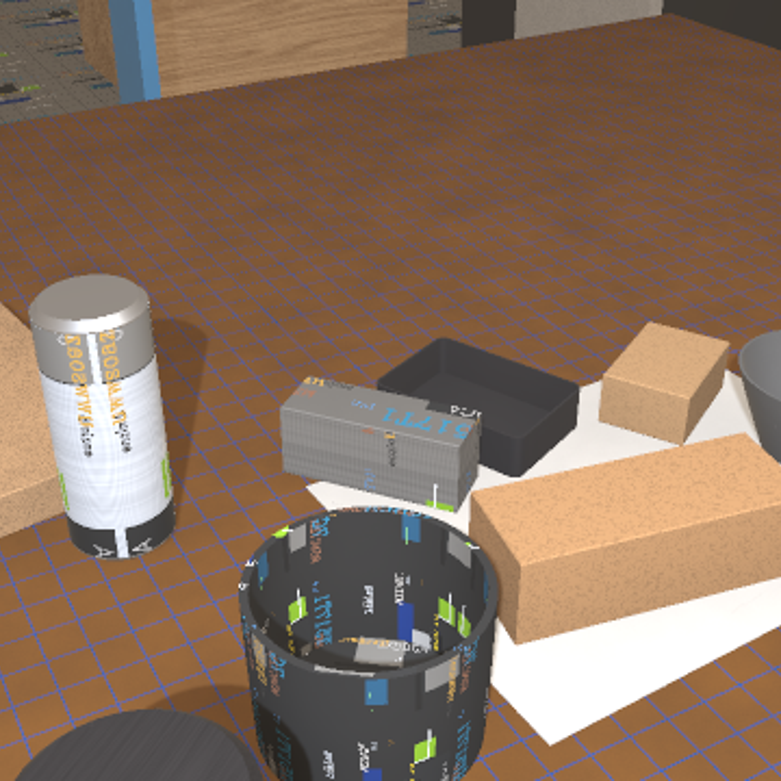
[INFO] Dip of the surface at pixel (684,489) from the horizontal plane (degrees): 0
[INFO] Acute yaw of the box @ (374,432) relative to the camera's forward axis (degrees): 68
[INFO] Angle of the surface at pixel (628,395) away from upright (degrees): 0
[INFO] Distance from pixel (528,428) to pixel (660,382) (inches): 3
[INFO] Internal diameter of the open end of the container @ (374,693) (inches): 4
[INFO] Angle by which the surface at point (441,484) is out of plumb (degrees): 0
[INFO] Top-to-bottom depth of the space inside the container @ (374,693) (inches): 3
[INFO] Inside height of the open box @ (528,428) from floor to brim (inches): 1
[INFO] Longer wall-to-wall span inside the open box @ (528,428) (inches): 4
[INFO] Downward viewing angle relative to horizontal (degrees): 32
